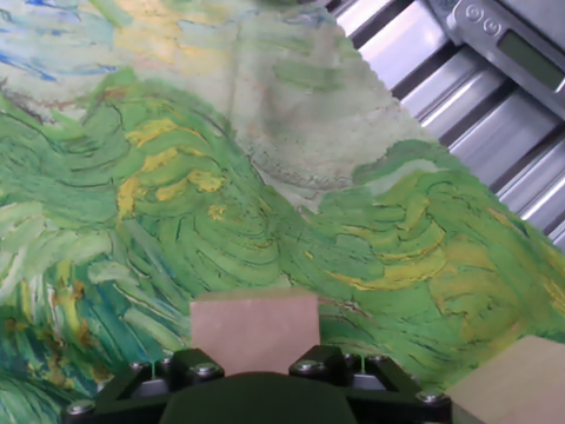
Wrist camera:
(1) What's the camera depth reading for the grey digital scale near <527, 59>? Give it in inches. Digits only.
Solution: 11.9
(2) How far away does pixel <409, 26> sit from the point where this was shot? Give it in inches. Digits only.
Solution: 12.3
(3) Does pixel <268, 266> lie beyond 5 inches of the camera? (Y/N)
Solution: Y
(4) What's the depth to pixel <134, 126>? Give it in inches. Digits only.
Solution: 11.6
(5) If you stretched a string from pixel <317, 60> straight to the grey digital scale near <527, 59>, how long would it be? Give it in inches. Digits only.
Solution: 4.7
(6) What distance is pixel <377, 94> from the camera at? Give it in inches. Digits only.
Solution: 12.0
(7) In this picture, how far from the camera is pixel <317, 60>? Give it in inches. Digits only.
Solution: 11.6
